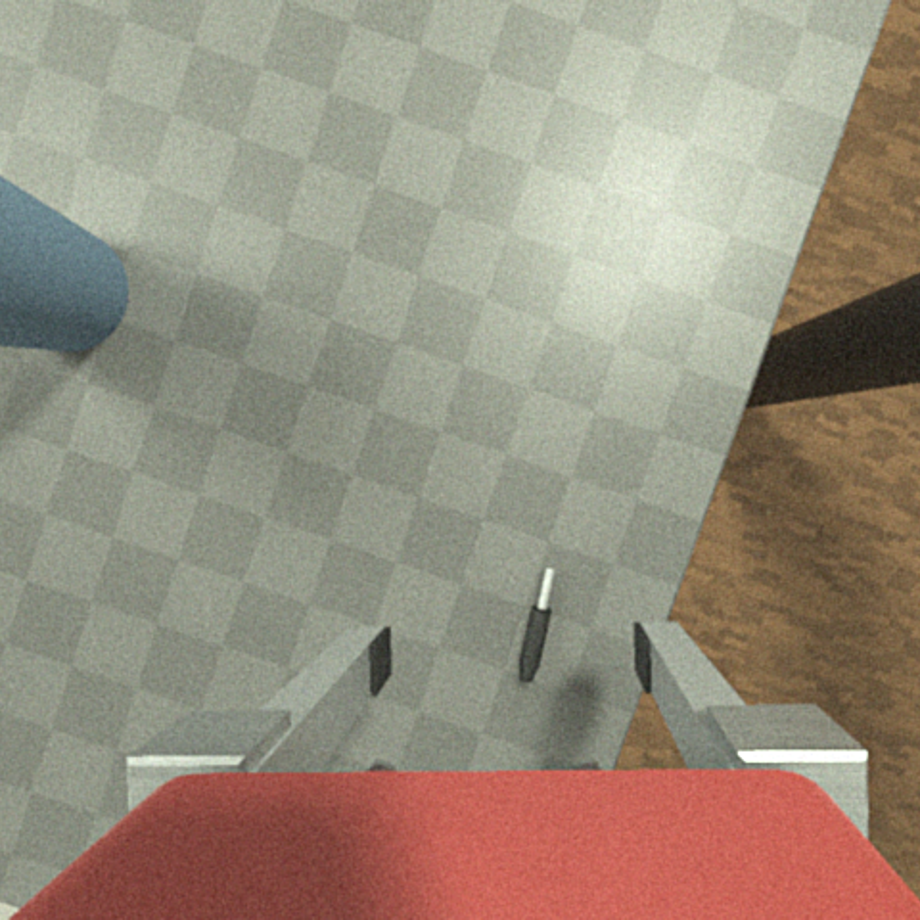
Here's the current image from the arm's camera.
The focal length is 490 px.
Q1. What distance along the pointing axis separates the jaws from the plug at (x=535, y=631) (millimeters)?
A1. Roughly 46 millimeters.

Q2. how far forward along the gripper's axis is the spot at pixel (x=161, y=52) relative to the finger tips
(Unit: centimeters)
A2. Around 4.5 centimeters to go.

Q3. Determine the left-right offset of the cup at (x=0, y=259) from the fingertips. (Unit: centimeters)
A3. For the cup at (x=0, y=259): 16.1 centimeters to the left.

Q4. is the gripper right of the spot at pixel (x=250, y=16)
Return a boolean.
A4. true

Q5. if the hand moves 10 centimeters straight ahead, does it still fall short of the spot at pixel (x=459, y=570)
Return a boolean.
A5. false

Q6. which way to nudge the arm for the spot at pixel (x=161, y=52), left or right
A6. Looks like left.

